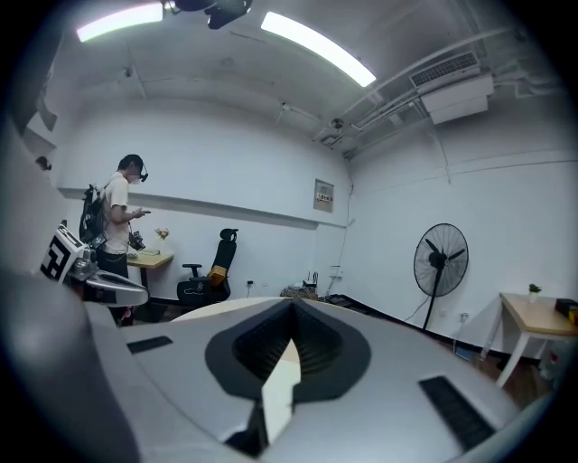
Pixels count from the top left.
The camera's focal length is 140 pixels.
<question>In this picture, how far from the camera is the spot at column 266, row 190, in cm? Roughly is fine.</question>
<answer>About 190 centimetres.</answer>
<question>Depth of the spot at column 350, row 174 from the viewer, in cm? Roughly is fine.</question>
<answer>About 259 centimetres.</answer>
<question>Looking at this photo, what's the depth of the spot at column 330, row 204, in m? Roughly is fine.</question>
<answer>About 2.40 metres.</answer>
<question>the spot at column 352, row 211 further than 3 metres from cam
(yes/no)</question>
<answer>No.</answer>
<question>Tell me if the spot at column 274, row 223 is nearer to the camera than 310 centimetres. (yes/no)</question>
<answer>Yes.</answer>
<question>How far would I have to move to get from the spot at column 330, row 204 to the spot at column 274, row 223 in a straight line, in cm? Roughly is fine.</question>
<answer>About 109 centimetres.</answer>
